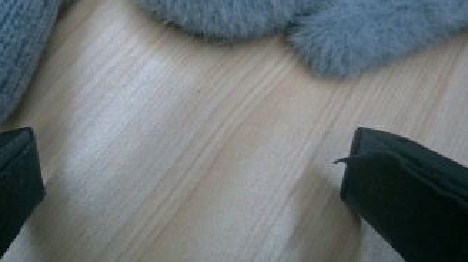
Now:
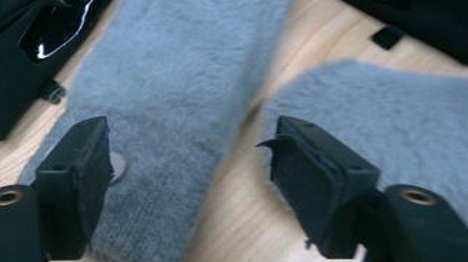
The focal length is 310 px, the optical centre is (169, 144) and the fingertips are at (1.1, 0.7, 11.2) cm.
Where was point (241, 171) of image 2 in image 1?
[111, 6]
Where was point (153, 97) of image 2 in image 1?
out of view
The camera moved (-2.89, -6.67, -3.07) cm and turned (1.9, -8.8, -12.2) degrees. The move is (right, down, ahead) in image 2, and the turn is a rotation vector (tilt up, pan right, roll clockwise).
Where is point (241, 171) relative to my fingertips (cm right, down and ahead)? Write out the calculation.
In image 1: (111, 6)
Lens distortion: small
With the camera's turn undone = (111, 6) rotated by (-1.9, 8.8, 12.2) degrees = (188, 15)
Parallax in y = 15 - 171 = -156 px
Pixels from centre = 15 - 144 = -129 px
Depth = (focal length * move down - pixels from centre * move ahead) / parallax = (310 * (-6.67) - (-129) * (-3.07)) / (-156) = (-2067.7 - 396.03) / (-156) = -2463.73 / (-156) = 15.8 cm
Right of the camera = (x - centre x) * depth / focal length = (241 - 169) * 15.8 / 310 = 3.7 cm
Down from the camera = (y - centre y) * depth / focal length = (171 - 144) * 15.8 / 310 = 1.4 cm
From the fingertips = (right, down, depth) - fingertips = (3.7, 1.4, 15.8) - (1.1, 0.7, 11.2) = (2.6, 0.7, 4.6) cm
If I closed now, would that point be between the fingertips? no
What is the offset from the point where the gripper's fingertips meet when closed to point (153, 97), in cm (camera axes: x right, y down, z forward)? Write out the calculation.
In image 1: out of view, so can't triangulate
Depth: about 13.4 cm
Right of the camera = (x - centre x) * depth / focal length = (153 - 169) * 13.4 / 310 = -0.7 cm
Down from the camera = (y - centre y) * depth / focal length = (97 - 144) * 13.4 / 310 = -2.0 cm
From the fingertips = (right, down, depth) - fingertips = (-0.7, -2.0, 13.4) - (1.1, 0.7, 11.2) = (-1.8, -2.7, 2.2) cm
If I closed now, would that point be between the fingertips? no
